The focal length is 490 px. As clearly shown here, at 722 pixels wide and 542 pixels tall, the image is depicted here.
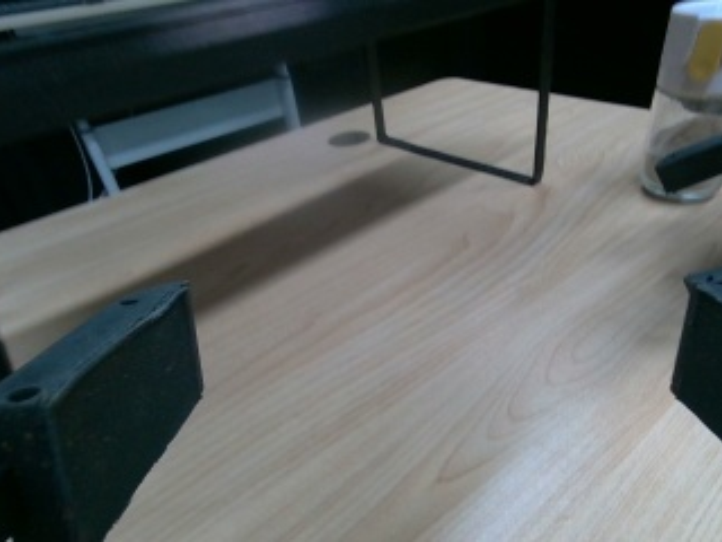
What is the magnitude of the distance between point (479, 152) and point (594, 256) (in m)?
0.173

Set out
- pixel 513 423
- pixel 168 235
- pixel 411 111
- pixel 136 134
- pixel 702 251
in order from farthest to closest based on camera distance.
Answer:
pixel 136 134
pixel 411 111
pixel 168 235
pixel 702 251
pixel 513 423

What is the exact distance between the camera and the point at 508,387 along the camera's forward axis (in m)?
0.204

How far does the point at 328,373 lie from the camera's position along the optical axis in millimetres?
225

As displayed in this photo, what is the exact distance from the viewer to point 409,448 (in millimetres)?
185

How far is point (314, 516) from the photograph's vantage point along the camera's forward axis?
0.170 meters

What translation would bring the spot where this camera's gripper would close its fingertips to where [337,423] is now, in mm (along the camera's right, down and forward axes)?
(-25, 54, 87)

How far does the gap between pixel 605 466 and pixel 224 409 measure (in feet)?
0.504

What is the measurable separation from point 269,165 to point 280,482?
1.093 ft

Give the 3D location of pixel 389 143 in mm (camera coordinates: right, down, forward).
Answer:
(27, -120, 463)

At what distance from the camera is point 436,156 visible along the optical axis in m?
0.419

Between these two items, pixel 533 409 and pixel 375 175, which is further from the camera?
pixel 375 175

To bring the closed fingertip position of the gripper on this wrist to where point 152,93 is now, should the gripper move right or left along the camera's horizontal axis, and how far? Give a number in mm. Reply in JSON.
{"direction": "left", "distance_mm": 87}

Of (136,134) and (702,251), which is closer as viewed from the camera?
(702,251)

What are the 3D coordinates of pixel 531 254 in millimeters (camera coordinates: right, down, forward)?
(101, -10, 284)

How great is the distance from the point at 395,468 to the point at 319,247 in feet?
0.568

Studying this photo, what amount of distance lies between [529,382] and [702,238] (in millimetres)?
159

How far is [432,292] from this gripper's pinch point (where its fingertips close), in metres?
0.155

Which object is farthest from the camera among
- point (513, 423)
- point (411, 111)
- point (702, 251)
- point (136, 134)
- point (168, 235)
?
point (136, 134)

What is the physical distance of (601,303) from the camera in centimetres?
24.0

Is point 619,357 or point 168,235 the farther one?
point 168,235

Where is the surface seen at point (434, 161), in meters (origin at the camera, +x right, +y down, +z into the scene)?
(0.063, -0.094, 0.417)

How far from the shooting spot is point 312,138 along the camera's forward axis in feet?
1.671

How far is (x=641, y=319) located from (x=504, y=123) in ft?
0.958

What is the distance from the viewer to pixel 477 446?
182 mm

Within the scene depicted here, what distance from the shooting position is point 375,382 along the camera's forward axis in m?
0.216

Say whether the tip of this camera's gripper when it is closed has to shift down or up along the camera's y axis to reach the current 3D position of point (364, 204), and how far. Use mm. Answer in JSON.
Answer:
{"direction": "up", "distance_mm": 57}
